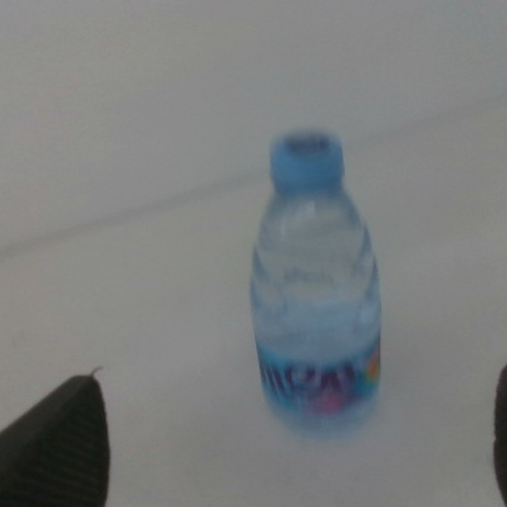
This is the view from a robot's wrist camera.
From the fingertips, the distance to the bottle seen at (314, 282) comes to 6.4 inches.
